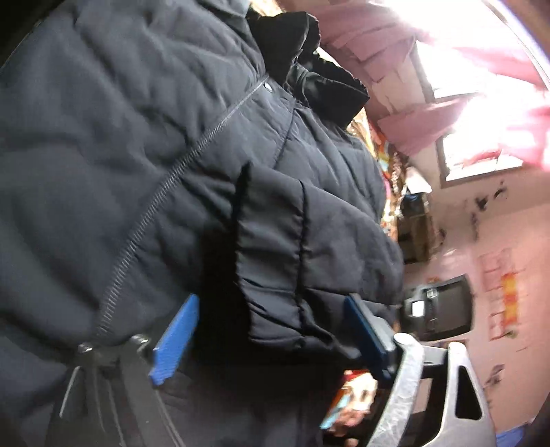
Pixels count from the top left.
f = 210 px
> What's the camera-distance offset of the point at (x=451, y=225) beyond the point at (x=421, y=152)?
67.6 centimeters.
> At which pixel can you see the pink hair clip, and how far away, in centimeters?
I can't tell, because I don't see any pink hair clip.
